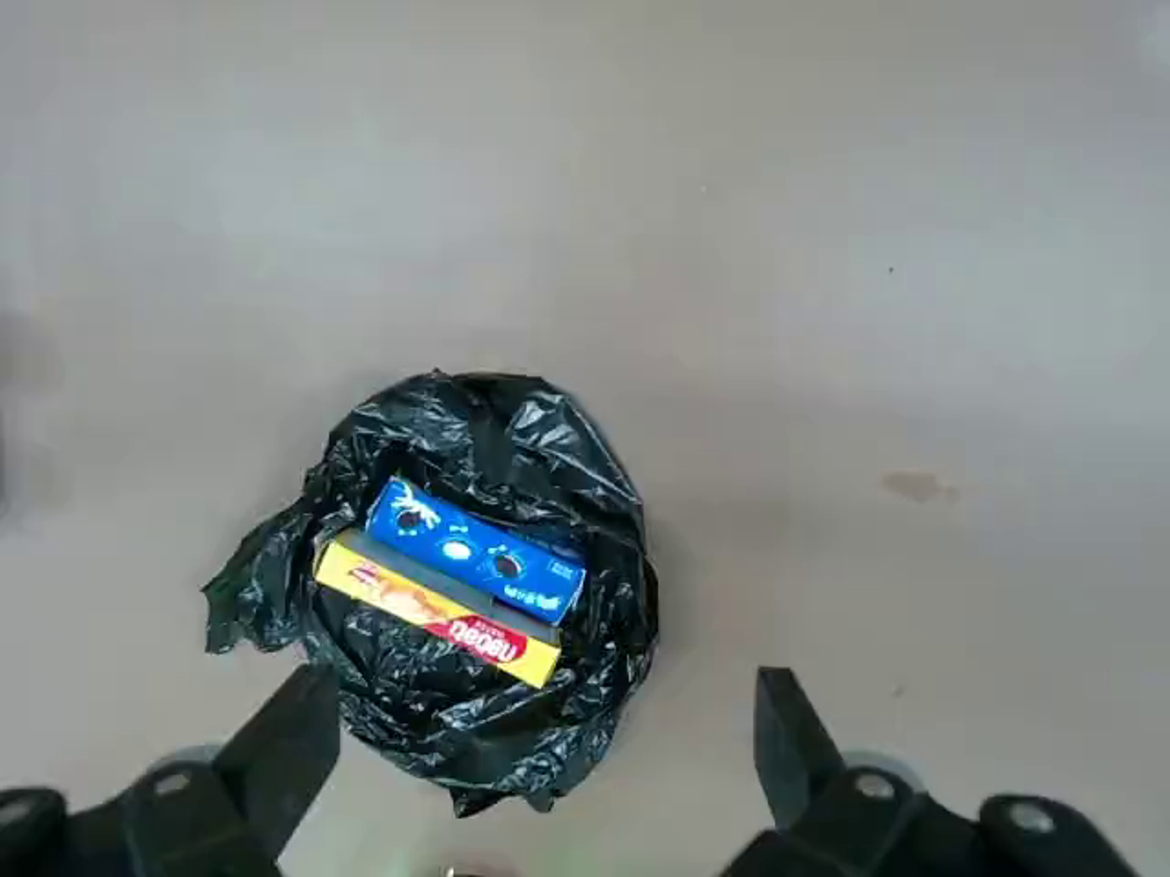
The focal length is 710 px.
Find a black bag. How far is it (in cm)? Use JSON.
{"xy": [501, 446], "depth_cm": 51.8}
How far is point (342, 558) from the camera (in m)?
0.54
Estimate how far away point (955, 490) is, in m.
0.64
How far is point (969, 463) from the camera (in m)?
0.63
